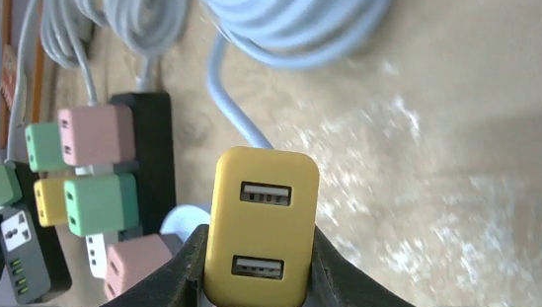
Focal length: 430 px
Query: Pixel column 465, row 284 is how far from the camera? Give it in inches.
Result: Looks like 6.7 in.
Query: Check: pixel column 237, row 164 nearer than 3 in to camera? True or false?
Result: false
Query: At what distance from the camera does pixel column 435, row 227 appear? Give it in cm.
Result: Looks like 18.0 cm.
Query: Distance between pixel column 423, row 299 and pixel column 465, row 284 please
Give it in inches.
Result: Estimated: 0.8 in.
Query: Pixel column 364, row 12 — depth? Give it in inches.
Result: Around 7.2 in.
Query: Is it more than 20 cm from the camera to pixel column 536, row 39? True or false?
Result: false
